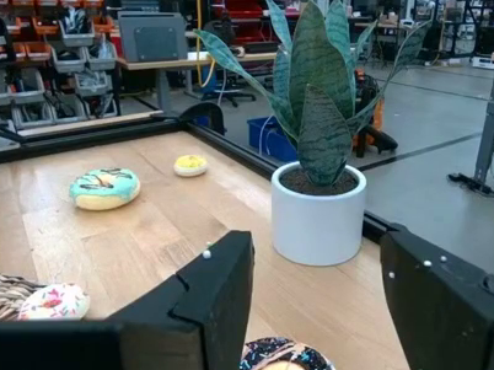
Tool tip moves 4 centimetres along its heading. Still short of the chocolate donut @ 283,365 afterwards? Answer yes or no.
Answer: yes
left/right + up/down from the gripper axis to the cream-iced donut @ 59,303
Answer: In gripper coordinates, pointing the fingers straight at the cream-iced donut @ 59,303 calls for a shift of 17.8 centimetres left and 14.2 centimetres down.
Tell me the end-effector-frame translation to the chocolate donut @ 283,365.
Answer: The TCP reaches the chocolate donut @ 283,365 after a tool-frame translation of 0.9 centimetres left, 13.9 centimetres down and 9.1 centimetres forward.
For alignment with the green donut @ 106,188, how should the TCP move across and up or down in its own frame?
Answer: The sideways and vertical offset from the gripper's axis to the green donut @ 106,188 is 22.1 centimetres left and 13.0 centimetres down.
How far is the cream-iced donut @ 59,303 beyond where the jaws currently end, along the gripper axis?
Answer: The gripper's remaining advance to be level with the cream-iced donut @ 59,303 is 15.2 centimetres.
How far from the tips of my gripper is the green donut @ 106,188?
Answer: The distance from the fingertips to the green donut @ 106,188 is 43.3 centimetres.
